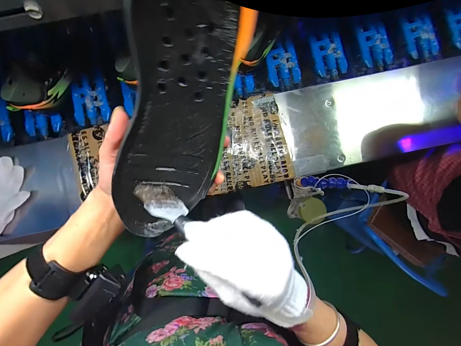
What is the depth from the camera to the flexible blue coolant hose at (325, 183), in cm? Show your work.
Opposite edges: (297, 182), (354, 183)
Actual size across the view: about 13.9 cm
Size in pixels = sqrt((354 - 297)^2 + (183 - 182)^2) = 57 px
Focal length: about 220 px
Depth = focal length * actual size / size in pixels = 220 * 13.9 / 57 = 53.6 cm
